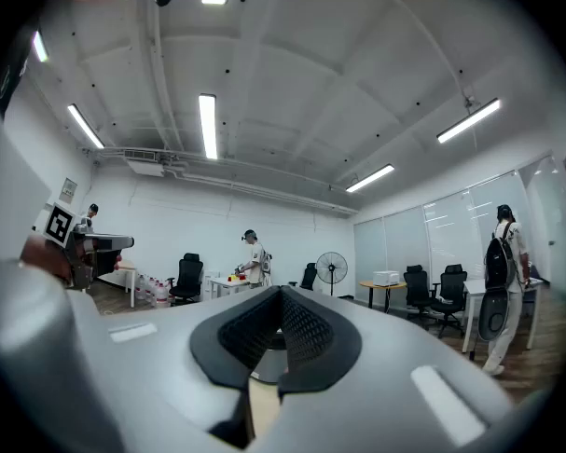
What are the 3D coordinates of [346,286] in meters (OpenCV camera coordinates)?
(2.094, 2.005, 4.260)

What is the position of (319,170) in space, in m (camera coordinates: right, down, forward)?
(1.141, -1.763, 4.138)

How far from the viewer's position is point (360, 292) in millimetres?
4001

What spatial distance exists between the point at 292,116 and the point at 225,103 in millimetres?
1362

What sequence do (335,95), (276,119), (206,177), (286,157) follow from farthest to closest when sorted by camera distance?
(286,157) > (206,177) > (276,119) > (335,95)

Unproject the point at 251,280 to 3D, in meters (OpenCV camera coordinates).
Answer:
(-0.568, 0.968, 2.421)

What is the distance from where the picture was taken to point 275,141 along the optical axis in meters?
3.113

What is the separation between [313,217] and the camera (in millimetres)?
4388

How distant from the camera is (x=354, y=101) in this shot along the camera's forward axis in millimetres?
1902

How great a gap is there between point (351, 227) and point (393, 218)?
5.223ft

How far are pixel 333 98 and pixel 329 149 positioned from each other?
59.55 inches

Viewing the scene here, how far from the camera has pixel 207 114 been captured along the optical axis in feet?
4.522

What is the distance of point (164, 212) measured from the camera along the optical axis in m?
2.931

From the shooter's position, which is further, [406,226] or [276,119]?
[406,226]

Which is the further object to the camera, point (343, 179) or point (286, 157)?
point (343, 179)

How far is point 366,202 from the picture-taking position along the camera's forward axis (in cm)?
419.9

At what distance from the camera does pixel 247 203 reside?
374.1 cm

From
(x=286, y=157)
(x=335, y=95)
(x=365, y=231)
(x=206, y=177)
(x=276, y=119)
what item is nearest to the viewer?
(x=335, y=95)

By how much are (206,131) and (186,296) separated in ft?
9.451

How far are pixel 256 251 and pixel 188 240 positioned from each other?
190.2cm

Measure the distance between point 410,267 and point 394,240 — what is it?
93.6 cm

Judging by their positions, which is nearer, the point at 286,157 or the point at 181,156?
the point at 181,156

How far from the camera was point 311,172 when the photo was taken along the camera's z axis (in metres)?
4.291
